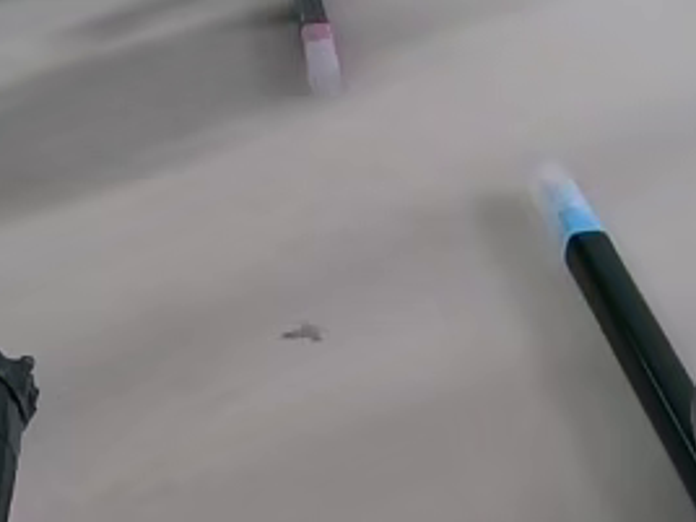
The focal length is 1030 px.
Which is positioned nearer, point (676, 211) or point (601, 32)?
point (676, 211)

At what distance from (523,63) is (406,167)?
0.07m

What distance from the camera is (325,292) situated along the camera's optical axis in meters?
0.25

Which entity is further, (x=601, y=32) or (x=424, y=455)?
(x=601, y=32)

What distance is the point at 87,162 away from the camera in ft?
0.96

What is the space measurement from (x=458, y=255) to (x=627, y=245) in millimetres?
41

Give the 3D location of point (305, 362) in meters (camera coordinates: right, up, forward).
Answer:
(-0.010, -0.022, 0.226)

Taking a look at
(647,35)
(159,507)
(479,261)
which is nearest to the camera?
(159,507)

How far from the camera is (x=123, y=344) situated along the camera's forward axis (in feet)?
0.76

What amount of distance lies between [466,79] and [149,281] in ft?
0.42

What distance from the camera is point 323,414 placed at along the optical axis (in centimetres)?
21.4

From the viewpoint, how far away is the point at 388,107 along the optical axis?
31.3cm

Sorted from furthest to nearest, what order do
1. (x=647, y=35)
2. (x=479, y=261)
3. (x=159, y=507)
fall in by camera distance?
(x=647, y=35) → (x=479, y=261) → (x=159, y=507)

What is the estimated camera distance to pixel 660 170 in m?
0.28

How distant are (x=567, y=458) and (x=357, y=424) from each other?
0.138 feet

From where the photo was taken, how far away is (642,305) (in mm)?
227

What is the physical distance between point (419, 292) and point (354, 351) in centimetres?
2.6

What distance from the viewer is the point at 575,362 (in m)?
0.23

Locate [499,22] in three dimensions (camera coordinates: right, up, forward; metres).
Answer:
(0.051, 0.080, 0.355)

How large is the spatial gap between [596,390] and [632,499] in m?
0.03

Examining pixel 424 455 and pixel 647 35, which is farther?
pixel 647 35

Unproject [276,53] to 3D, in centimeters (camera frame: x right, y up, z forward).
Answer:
(-2.4, 6.9, 34.2)

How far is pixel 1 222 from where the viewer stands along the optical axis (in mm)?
271
